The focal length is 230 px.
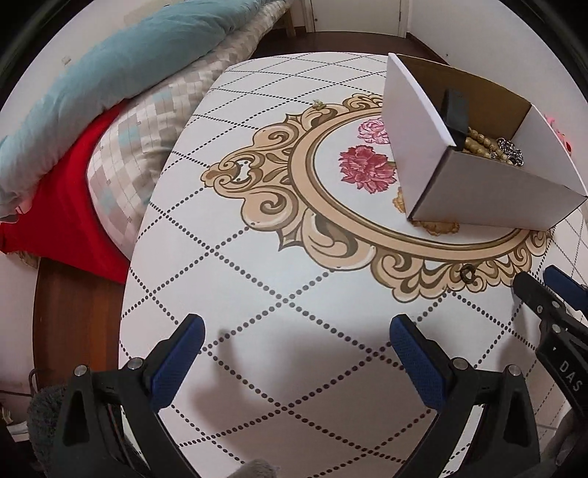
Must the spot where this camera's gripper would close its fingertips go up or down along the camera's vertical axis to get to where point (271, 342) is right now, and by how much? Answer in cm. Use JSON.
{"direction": "down", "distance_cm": 2.0}

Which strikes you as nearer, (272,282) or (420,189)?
(420,189)

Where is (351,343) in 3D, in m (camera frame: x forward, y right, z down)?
(0.118, 0.031, 0.053)

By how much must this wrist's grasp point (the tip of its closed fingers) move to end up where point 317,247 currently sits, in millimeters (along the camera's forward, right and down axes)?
(10, 13, -36)

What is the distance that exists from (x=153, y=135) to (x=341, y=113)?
0.755 ft

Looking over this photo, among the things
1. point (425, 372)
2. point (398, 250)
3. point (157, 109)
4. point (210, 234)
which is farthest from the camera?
point (157, 109)

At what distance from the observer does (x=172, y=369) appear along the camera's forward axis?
0.07 metres

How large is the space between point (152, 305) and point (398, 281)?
172mm

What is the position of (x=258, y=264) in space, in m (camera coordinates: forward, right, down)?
(0.141, -0.024, 0.009)

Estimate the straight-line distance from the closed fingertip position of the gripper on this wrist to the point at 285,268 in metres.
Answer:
0.03

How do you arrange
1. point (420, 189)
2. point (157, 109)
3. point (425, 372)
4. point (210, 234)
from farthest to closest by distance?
point (157, 109), point (210, 234), point (420, 189), point (425, 372)

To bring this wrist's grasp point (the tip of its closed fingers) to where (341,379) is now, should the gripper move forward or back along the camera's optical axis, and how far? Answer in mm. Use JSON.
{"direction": "back", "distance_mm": 19}

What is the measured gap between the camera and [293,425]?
104 millimetres

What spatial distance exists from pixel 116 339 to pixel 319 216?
84.8 centimetres

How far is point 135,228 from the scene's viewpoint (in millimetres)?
208

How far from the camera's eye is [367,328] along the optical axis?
0.12 metres

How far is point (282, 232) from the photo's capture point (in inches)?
5.78

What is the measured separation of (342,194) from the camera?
5.95 inches

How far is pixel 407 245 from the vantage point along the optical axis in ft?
0.44

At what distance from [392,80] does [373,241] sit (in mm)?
125

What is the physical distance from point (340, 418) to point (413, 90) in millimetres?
194

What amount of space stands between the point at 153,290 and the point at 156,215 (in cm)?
6.7

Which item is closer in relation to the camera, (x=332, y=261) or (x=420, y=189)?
(x=420, y=189)

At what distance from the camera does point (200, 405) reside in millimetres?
112

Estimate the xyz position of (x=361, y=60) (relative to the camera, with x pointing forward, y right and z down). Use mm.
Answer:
(228, 94, -272)

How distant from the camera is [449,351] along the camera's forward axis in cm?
10.6

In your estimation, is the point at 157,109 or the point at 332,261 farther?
the point at 157,109
